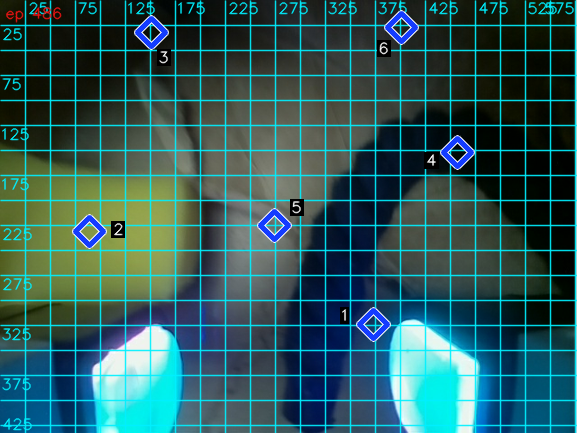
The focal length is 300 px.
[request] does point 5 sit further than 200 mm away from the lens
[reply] No.
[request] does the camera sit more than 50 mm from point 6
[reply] Yes.
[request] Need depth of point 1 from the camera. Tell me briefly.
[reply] 81 mm from the camera.
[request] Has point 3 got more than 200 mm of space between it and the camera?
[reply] No.
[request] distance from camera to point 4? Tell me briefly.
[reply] Looks like 77 mm.
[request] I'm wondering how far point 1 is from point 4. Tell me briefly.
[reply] They're about 51 mm apart.
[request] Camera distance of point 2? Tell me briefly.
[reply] About 59 mm from the camera.
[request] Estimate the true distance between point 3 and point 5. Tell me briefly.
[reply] Around 68 mm, point to point.
